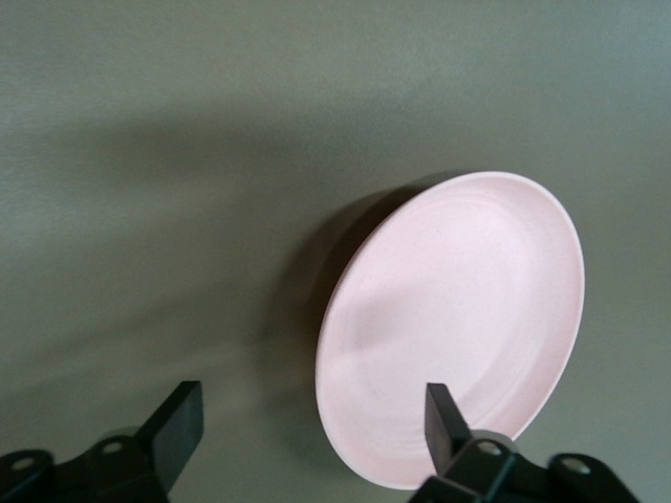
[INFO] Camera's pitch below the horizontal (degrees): 63
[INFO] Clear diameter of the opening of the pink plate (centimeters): 19.0
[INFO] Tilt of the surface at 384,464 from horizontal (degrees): 47
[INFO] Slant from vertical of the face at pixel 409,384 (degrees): 89
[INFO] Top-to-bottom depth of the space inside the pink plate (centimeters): 2.6
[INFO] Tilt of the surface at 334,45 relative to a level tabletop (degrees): 0
